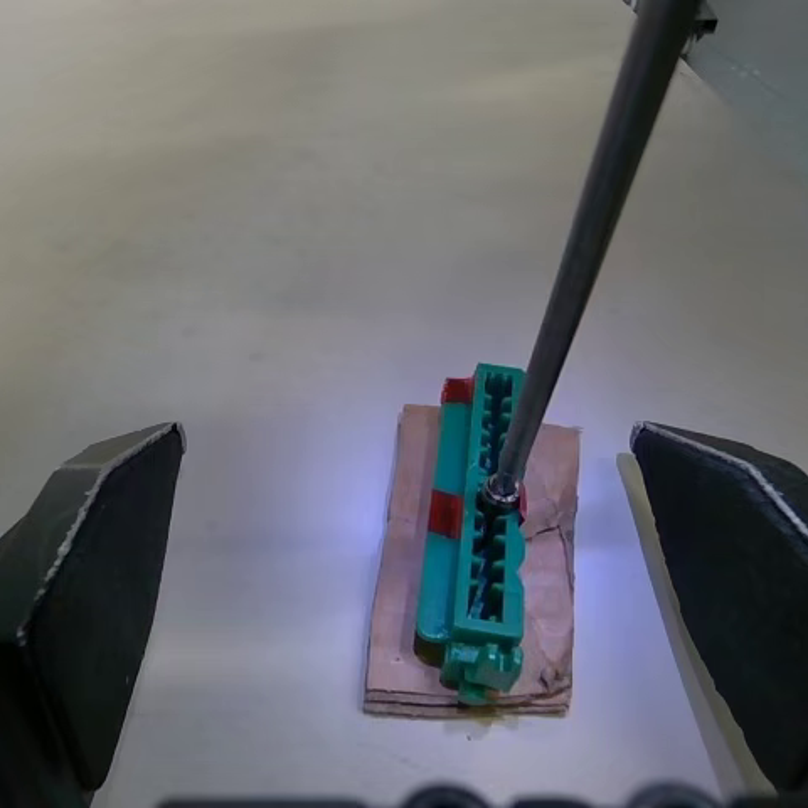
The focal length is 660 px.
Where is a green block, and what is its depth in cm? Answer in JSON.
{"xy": [470, 606], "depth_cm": 7.8}
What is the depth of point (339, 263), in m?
0.146
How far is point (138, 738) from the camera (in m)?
0.085
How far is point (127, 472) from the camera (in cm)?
8.0
